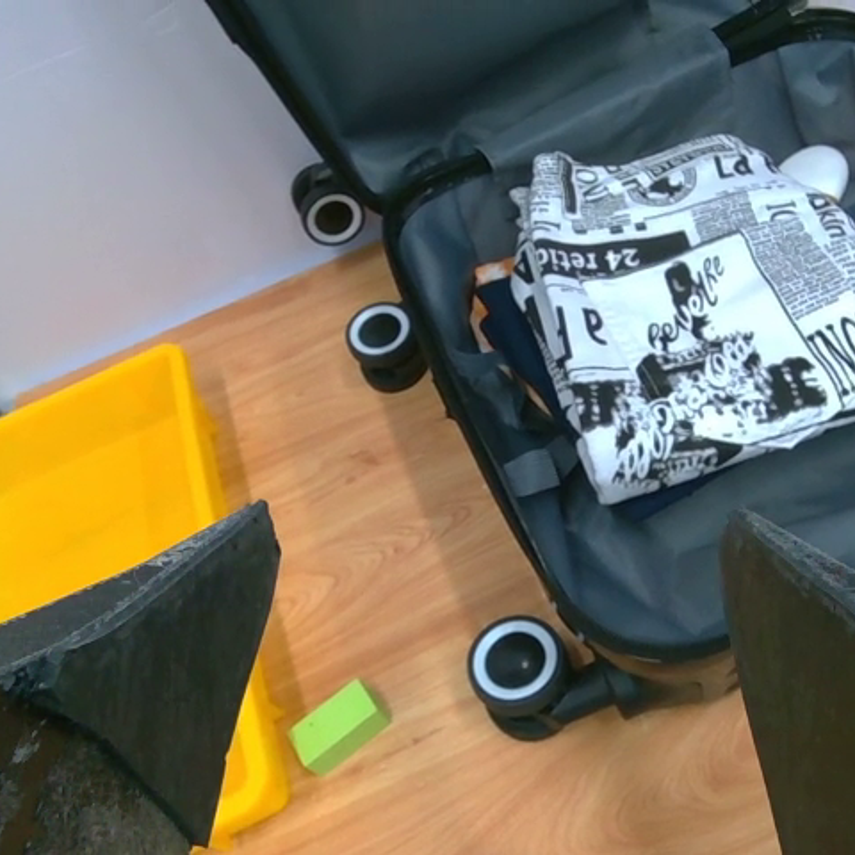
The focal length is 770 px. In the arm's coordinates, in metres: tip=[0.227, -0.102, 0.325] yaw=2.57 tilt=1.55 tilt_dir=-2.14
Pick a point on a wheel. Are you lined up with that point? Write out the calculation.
Wheel: at (519, 654)
Going straight down, the gripper lands at: (637, 838)
Offset right in the image ≈ -0.051 m
Offset up in the image ≈ 0.083 m
Image right, in the arm's axes = (cos(yaw), sin(yaw)) = (cos(2.57), sin(2.57)) = (-0.841, 0.541)
Image up, in the arm's axes = (-sin(yaw), cos(yaw)) = (-0.541, -0.841)
Move = offset right * image right + offset up * image up = -0.051 * (-0.841, 0.541) + 0.083 * (-0.541, -0.841) = (-0.002, -0.097) m
Target = tip + move = (0.227, -0.102) + (-0.002, -0.097) = (0.225, -0.199) m
Distance to move = sqrt((-0.002)^2 + (-0.097)^2) = 0.097 m
Lined up (within 0.02 m)? 0.097 >= 0.02, so no
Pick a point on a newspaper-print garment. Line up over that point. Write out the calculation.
Newspaper-print garment: at (738, 328)
Going straight down, the gripper lands at: (637, 838)
Offset right in the image ≈ 0.092 m
Offset up in the image ≈ 0.245 m
Image right, in the arm's axes = (cos(yaw), sin(yaw)) = (cos(2.57), sin(2.57)) = (-0.841, 0.541)
Image up, in the arm's axes = (-sin(yaw), cos(yaw)) = (-0.541, -0.841)
Move = offset right * image right + offset up * image up = 0.092 * (-0.841, 0.541) + 0.245 * (-0.541, -0.841) = (-0.210, -0.156) m
Target = tip + move = (0.227, -0.102) + (-0.210, -0.156) = (0.017, -0.258) m
Distance to move = sqrt((-0.210)^2 + (-0.156)^2) = 0.262 m
Lined up already (within 0.02 m)? 0.262 >= 0.02, so no
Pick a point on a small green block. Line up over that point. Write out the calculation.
Small green block: at (346, 722)
Going straight down, the gripper lands at: (637, 838)
Offset right in the image ≈ -0.157 m
Offset up in the image ≈ 0.061 m
Image right, in the arm's axes = (cos(yaw), sin(yaw)) = (cos(2.57), sin(2.57)) = (-0.841, 0.541)
Image up, in the arm's axes = (-sin(yaw), cos(yaw)) = (-0.541, -0.841)
Move = offset right * image right + offset up * image up = -0.157 * (-0.841, 0.541) + 0.061 * (-0.541, -0.841) = (0.099, -0.136) m
Target = tip + move = (0.227, -0.102) + (0.099, -0.136) = (0.326, -0.238) m
Distance to move = sqrt(0.099^2 + (-0.136)^2) = 0.168 m
Lined up already (within 0.02 m)? 0.168 >= 0.02, so no
